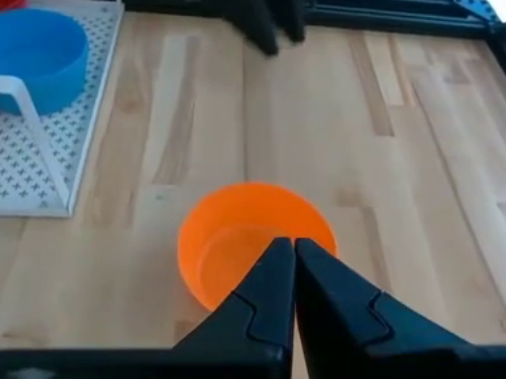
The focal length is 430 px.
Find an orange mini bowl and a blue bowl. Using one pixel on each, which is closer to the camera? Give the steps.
Orange mini bowl: pixel (254, 211), depth ≈ 36.5 cm
Blue bowl: pixel (24, 44), depth ≈ 45.7 cm
Compare the depths: 36.5 < 45.7
Closer: orange mini bowl
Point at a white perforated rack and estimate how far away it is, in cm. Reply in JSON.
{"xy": [9, 172], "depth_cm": 38.4}
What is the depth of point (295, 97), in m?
0.495
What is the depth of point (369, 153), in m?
0.455
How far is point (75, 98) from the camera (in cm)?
44.6
